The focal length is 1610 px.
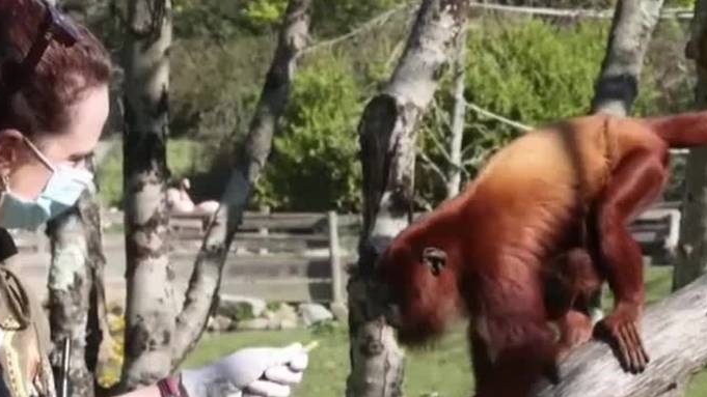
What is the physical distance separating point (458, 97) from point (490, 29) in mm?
4967

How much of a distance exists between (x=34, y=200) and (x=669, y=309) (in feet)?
4.46

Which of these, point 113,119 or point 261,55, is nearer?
point 113,119

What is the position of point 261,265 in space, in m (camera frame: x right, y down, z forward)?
(-0.93, 0.68, 16.32)

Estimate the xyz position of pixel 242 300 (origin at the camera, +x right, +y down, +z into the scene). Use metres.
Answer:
(-1.05, 0.96, 15.24)

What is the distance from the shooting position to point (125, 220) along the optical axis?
434 centimetres

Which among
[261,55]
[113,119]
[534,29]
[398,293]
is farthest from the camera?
[261,55]

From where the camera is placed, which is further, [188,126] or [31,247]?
[188,126]

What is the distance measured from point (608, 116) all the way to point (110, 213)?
53.7 feet

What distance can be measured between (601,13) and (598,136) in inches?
149

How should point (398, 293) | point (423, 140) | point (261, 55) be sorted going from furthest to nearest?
1. point (261, 55)
2. point (423, 140)
3. point (398, 293)

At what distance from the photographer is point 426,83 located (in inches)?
142

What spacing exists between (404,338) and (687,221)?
0.97 metres

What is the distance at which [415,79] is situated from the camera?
3.60m

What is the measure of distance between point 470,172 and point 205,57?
8085 millimetres

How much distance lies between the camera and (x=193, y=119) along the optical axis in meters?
24.7

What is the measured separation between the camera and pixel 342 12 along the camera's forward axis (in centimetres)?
2145

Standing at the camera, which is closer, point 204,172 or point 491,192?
point 491,192

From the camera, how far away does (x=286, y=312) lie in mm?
15295

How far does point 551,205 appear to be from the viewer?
3.62 meters

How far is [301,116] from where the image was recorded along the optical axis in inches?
770

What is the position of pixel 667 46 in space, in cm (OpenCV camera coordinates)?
(305, -149, 1575)

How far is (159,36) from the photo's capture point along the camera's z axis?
424 centimetres
